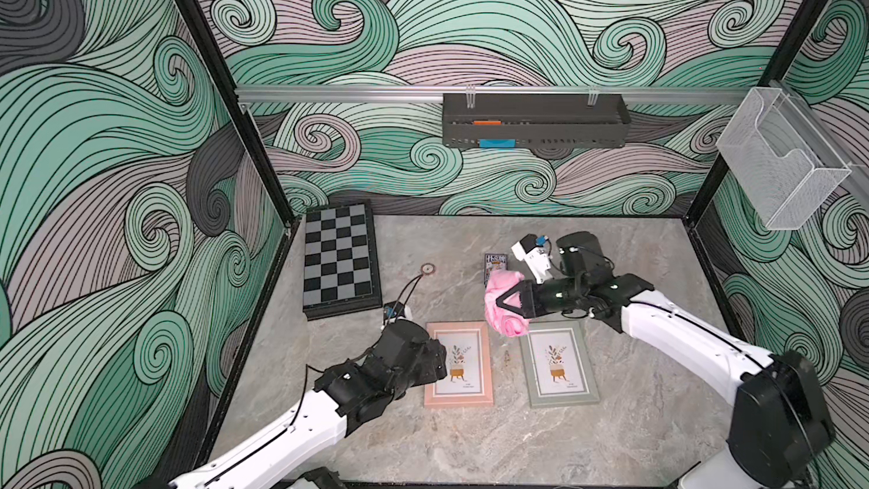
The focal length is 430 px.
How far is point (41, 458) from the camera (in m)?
0.555
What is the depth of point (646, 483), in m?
0.796
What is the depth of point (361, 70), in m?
0.948
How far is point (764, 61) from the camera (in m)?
0.938
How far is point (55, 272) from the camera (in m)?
0.573
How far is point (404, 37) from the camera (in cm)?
89.3
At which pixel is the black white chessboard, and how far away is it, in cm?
(341, 270), 106.6 cm
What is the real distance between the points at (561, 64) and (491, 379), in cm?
70.1
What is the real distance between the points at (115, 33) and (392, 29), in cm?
46.4
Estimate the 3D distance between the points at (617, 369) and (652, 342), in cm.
39.2
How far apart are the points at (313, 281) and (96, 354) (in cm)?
45.4
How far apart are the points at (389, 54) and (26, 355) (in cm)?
77.8
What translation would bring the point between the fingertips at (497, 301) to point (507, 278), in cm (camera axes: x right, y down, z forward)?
1.7, -4.4, -2.3
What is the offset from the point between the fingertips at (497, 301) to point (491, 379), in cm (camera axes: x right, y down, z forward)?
-0.7, 17.6, 8.6
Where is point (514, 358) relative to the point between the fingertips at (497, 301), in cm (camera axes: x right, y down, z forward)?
4.6, 14.5, 13.6
